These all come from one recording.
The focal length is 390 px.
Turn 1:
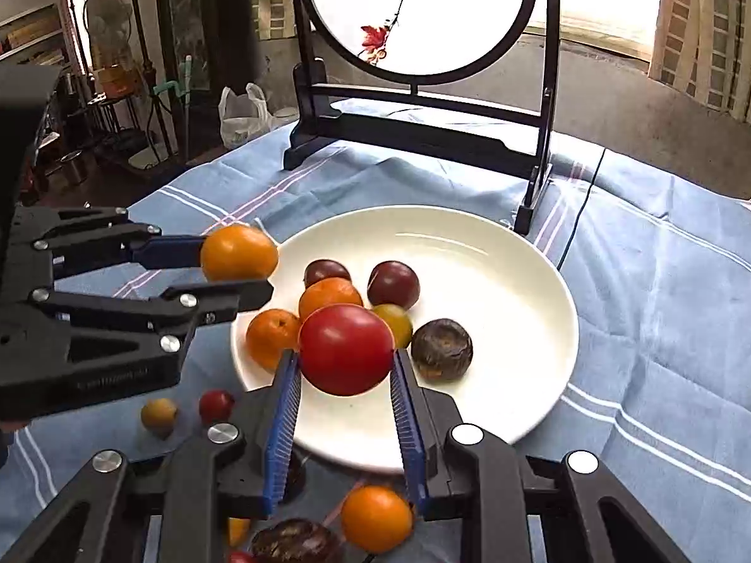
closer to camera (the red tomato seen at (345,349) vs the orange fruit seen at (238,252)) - The red tomato
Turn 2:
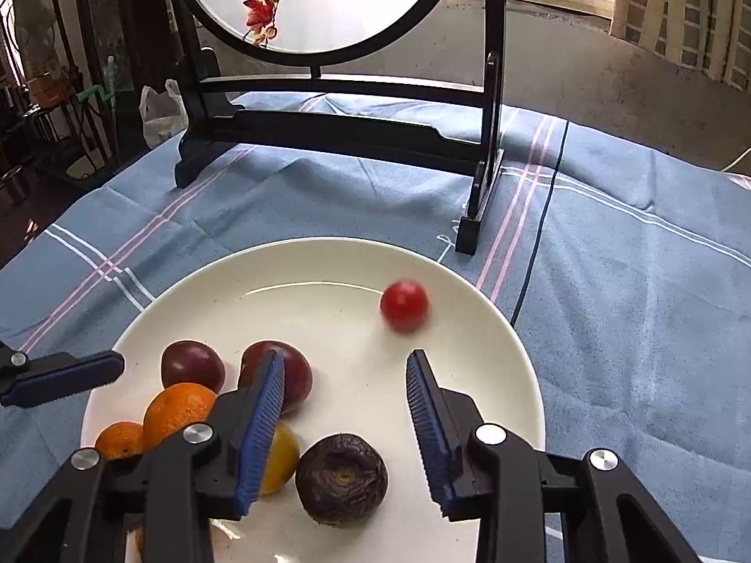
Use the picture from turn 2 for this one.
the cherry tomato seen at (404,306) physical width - 3 cm
